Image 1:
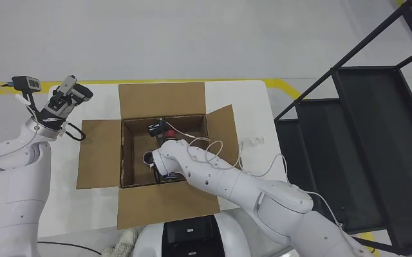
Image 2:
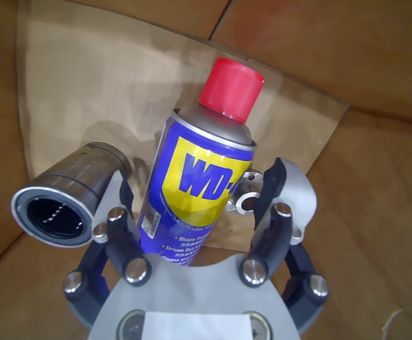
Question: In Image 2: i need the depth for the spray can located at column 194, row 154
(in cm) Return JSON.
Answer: {"result_cm": 8.3}

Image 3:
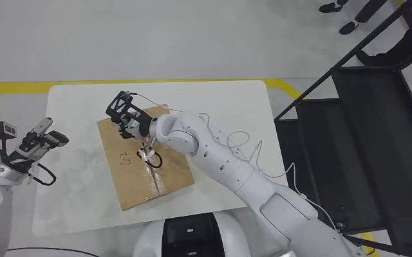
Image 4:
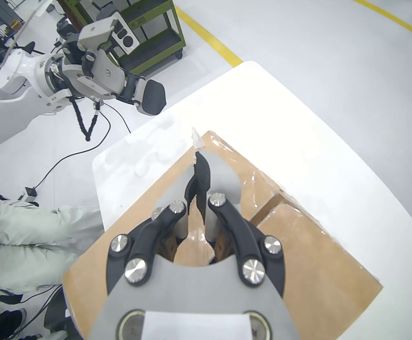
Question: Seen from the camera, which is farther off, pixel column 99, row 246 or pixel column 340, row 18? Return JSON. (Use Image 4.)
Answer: {"result": "pixel column 340, row 18"}

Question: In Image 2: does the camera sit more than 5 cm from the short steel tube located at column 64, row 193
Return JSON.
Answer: {"result": true}

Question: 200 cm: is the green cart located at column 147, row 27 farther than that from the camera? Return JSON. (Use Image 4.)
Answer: {"result": false}

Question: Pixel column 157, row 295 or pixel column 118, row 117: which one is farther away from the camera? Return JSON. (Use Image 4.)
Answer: {"result": "pixel column 118, row 117"}

